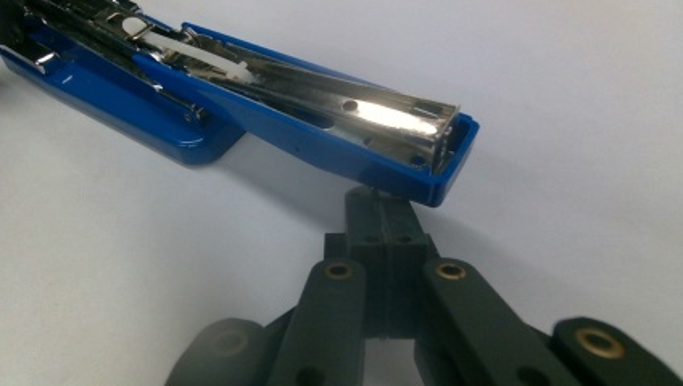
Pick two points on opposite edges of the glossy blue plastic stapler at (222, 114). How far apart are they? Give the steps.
Real size ≈ 4.5 cm
Edges: (208, 161), (246, 41)
Size in pixels = √((246 - 208)² + (161 - 41)²) = 126 px
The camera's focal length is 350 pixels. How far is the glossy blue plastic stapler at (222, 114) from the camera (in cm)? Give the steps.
Distance = focal length · real size / size in pixels = 350 · 4.5 / 126 = 12.5 cm
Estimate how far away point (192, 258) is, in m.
0.112
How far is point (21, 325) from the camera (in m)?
0.101
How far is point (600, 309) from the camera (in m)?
0.102
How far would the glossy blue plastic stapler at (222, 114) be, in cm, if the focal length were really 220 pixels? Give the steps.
Distance = focal length · real size / size in pixels = 220 · 4.5 / 126 = 7.9 cm
